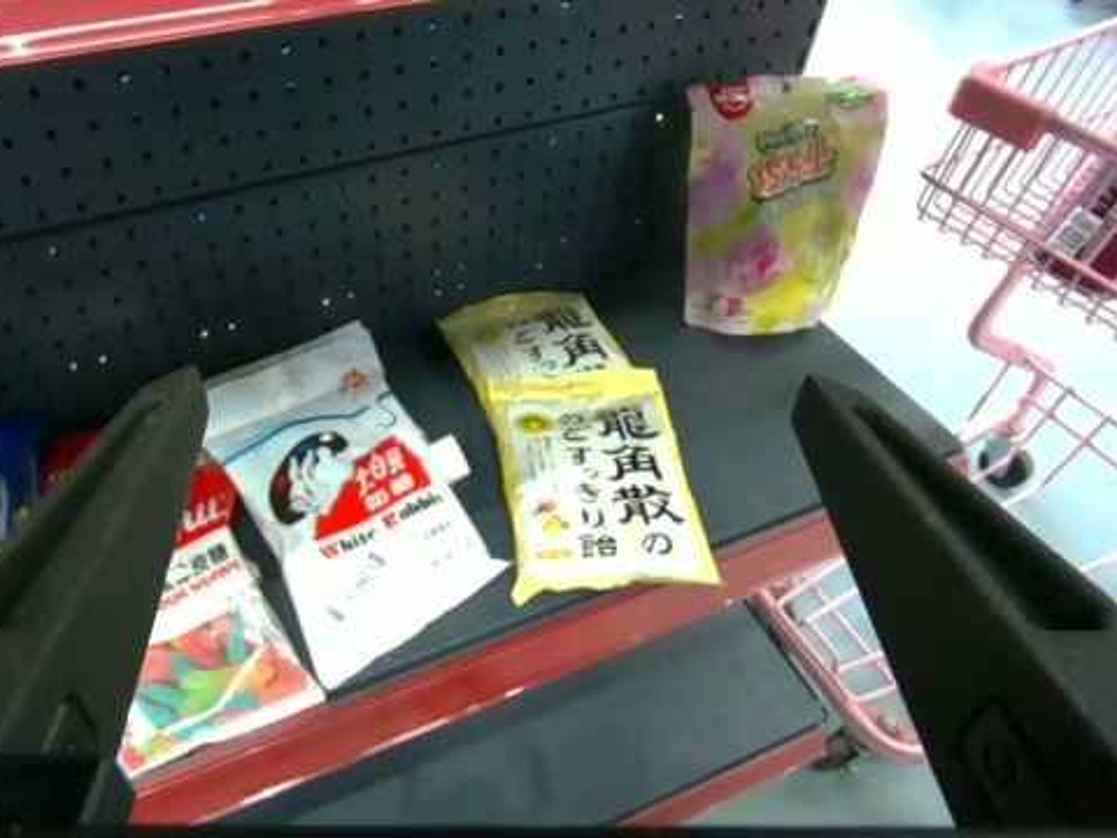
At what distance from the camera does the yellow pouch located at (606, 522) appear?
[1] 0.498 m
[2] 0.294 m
[1] 0.498 m
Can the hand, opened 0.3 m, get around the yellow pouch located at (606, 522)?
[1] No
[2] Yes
[2] Yes
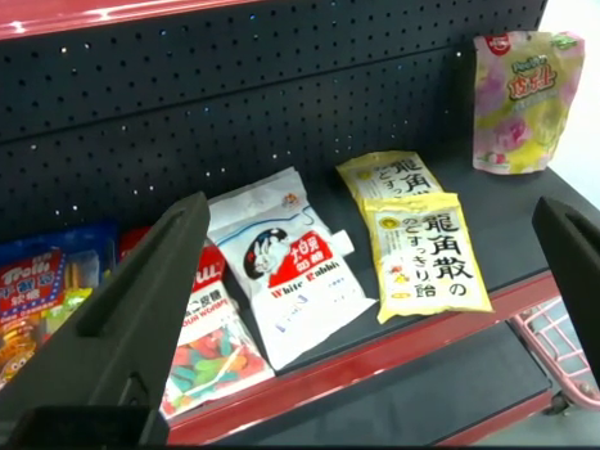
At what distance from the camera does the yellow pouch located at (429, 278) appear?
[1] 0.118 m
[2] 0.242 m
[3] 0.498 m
[3] 0.498 m
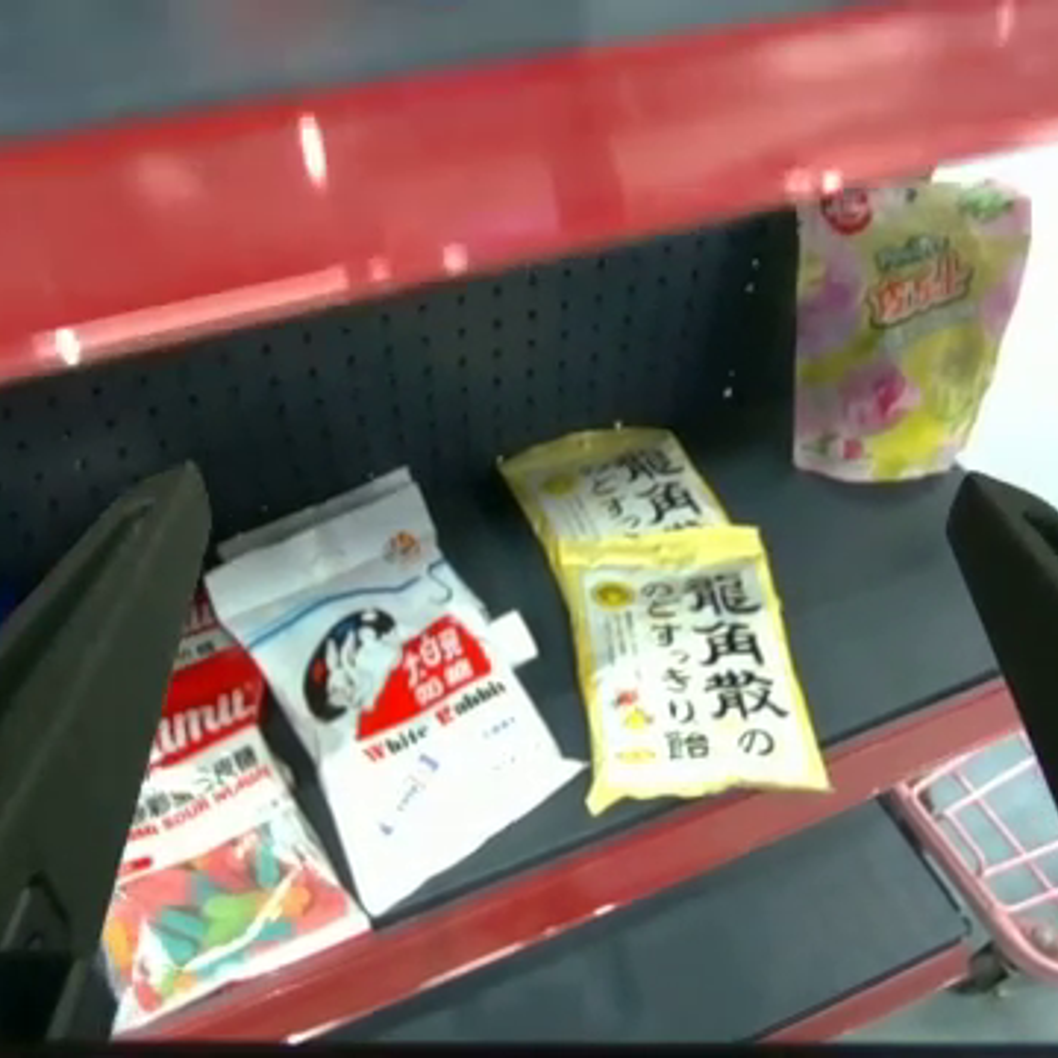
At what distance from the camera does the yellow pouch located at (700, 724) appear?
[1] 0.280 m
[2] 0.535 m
[2] 0.535 m
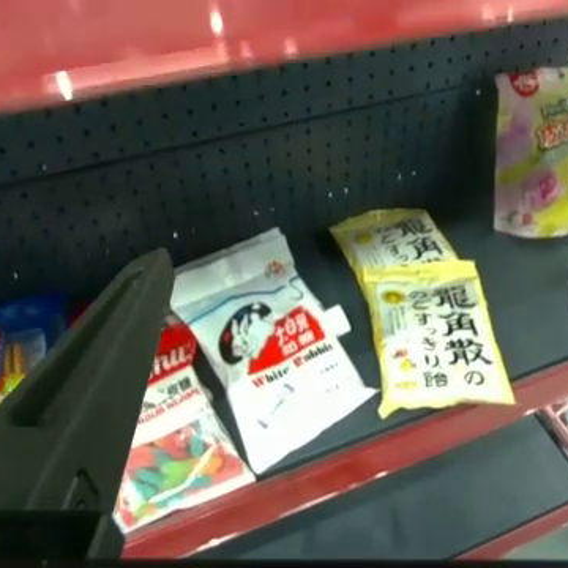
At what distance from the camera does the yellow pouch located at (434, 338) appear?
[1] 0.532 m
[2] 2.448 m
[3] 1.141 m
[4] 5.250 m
[1] 0.532 m
